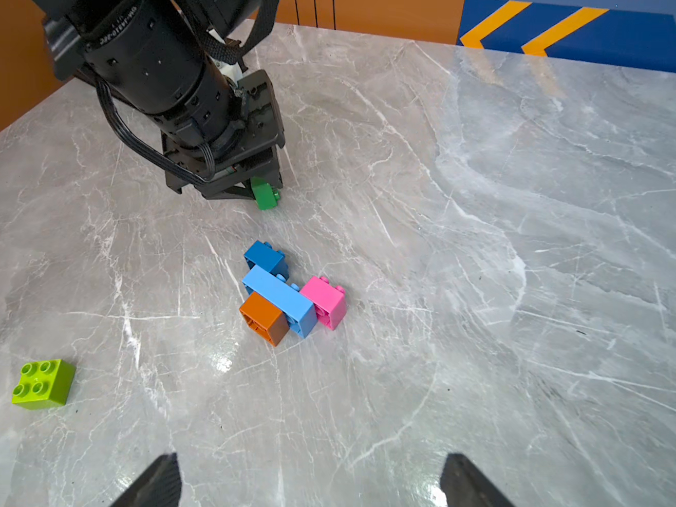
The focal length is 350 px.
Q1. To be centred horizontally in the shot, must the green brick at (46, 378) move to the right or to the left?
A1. right

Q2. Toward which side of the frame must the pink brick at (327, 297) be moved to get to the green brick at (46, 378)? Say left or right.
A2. left

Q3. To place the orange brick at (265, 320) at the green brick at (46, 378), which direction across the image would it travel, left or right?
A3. left

